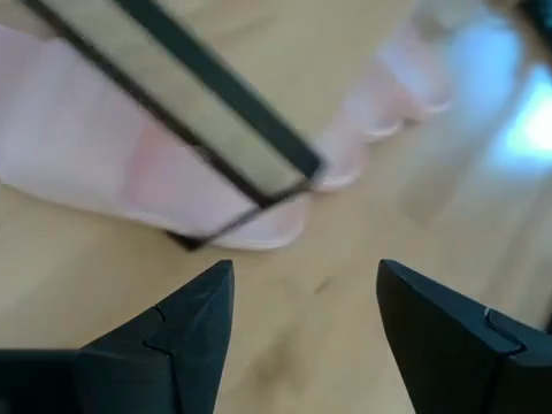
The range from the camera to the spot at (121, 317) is 9.5 in.
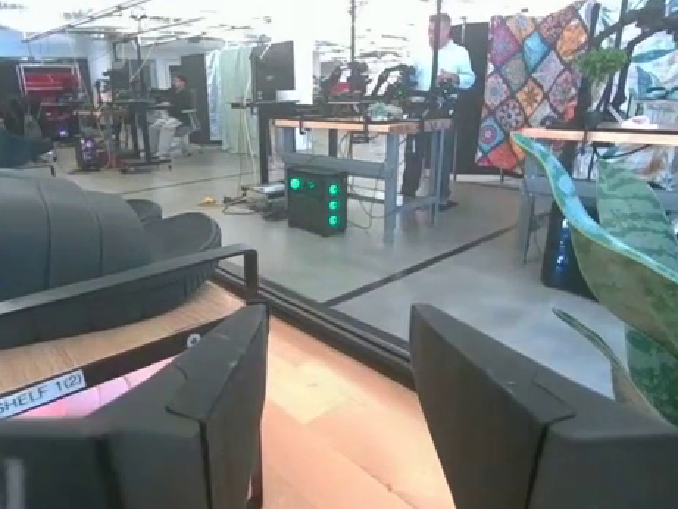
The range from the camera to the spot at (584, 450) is 2.3 in.
